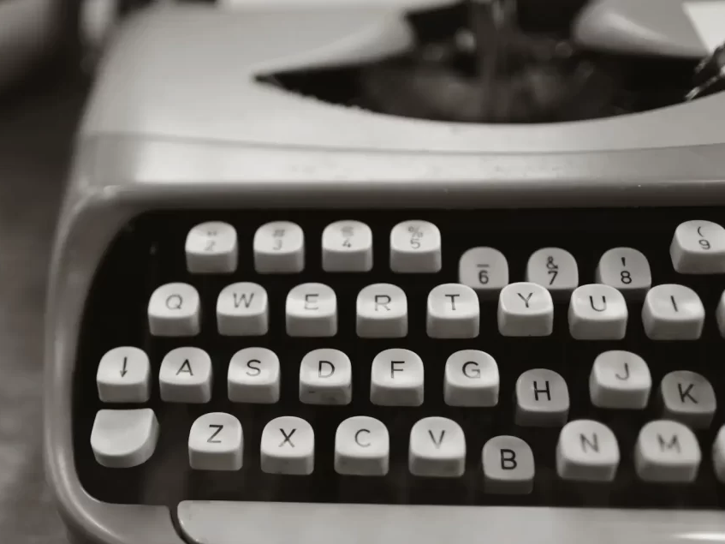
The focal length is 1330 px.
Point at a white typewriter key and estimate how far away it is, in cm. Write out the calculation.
Location: (124, 437)
Endpoints: (92, 447), (157, 426)
Apparent size = √((157 − 92)² + (447 − 426)²) = 68 px
Physical size ≈ 1.8 cm
Distance = focal length × physical size ÷ apparent size = 1330 × 1.8 ÷ 68 = 35.2 cm
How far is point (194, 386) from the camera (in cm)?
34.8
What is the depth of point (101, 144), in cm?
37.6
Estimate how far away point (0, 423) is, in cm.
40.0
